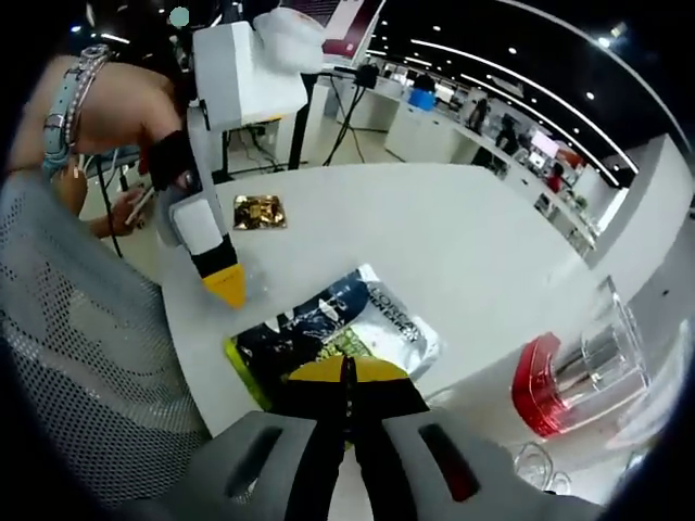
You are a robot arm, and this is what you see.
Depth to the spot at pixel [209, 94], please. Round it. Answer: ~7 centimeters
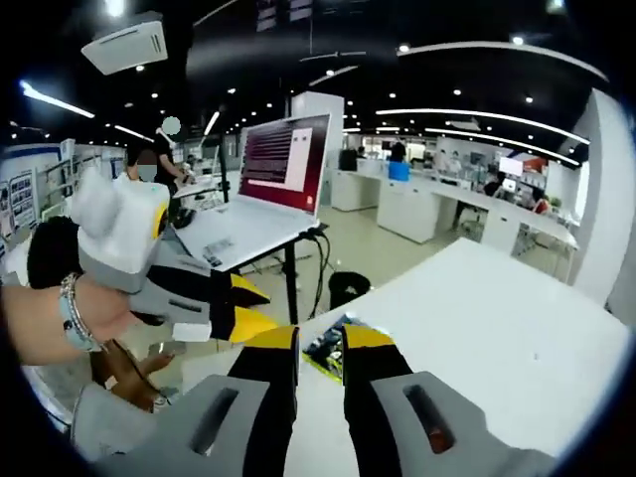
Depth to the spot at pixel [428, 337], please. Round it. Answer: ~36 centimeters
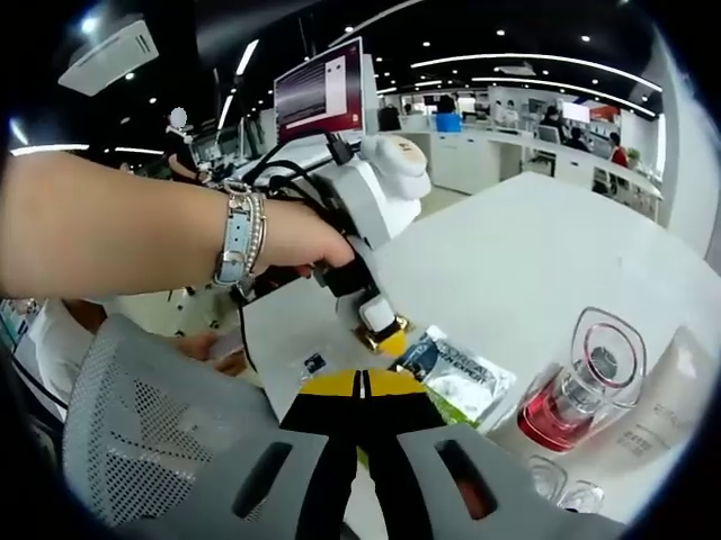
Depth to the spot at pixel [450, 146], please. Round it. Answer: ~242 centimeters
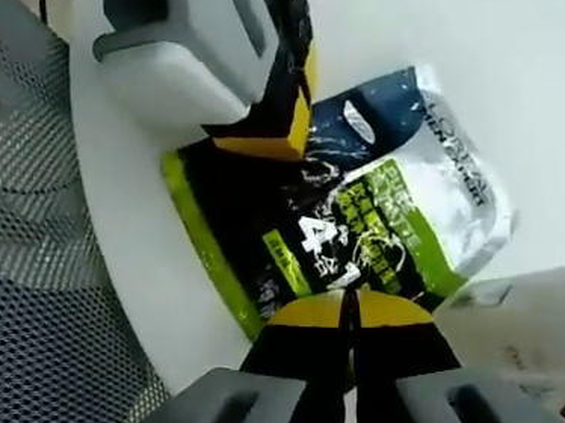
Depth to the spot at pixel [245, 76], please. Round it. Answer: ~6 centimeters
